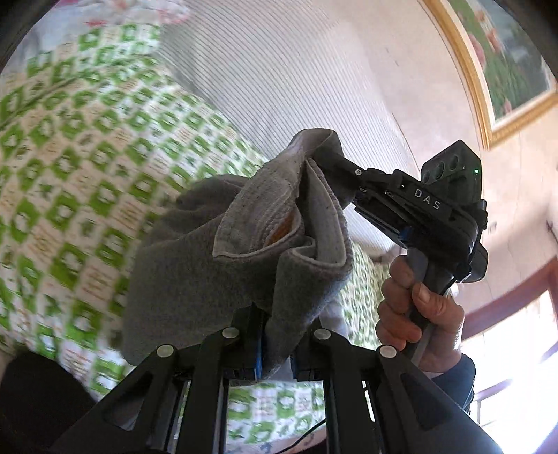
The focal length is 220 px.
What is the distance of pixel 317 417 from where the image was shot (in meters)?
0.26

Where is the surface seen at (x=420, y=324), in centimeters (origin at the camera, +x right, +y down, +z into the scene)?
(10.7, 6.6, 12.4)

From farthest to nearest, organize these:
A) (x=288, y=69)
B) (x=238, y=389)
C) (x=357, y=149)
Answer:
1. (x=357, y=149)
2. (x=288, y=69)
3. (x=238, y=389)

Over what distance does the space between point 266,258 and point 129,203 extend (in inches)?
9.15

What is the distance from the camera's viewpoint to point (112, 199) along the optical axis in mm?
202

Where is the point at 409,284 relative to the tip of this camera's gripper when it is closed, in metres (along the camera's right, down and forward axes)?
(0.097, 0.000, 0.001)

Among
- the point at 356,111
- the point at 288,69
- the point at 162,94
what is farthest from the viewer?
the point at 356,111

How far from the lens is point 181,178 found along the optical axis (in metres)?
0.29

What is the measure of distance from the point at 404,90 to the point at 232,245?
0.78m

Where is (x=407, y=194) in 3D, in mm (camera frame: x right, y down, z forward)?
(81, -26, 114)

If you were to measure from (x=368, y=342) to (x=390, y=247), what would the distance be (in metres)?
0.47

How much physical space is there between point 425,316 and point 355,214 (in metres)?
0.63

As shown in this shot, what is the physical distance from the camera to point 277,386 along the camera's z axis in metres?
0.25

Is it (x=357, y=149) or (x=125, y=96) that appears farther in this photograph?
(x=357, y=149)

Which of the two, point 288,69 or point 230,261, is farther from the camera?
point 288,69

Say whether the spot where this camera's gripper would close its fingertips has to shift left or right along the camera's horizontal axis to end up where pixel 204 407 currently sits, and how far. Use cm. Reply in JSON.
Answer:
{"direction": "left", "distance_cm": 1.9}

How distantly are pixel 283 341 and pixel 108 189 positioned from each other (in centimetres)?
26.0

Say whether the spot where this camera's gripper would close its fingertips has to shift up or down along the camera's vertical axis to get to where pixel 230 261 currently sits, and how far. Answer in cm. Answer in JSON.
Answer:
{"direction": "up", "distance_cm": 2.5}

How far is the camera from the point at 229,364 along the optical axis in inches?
2.57

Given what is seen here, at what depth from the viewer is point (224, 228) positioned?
84 millimetres

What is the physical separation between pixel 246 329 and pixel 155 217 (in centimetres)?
22.2

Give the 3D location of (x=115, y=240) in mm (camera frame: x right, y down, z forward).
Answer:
(-180, 5, 191)

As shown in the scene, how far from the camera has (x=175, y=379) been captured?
0.185 ft

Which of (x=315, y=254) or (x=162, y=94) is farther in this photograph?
(x=162, y=94)

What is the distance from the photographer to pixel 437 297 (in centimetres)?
11.4

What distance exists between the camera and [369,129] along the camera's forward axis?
1.613ft

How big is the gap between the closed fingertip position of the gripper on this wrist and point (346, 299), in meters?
0.45
